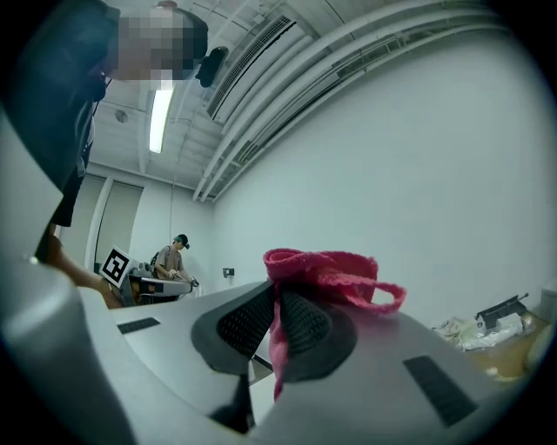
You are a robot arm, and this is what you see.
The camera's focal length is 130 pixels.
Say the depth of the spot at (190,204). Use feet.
8.0
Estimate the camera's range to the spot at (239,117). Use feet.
3.6
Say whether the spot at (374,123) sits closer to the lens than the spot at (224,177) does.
Yes.
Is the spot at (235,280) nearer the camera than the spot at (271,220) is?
No.
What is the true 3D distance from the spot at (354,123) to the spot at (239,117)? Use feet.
3.5
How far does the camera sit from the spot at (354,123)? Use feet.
2.5
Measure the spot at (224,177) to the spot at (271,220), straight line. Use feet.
5.1
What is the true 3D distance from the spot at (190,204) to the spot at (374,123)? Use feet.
10.1
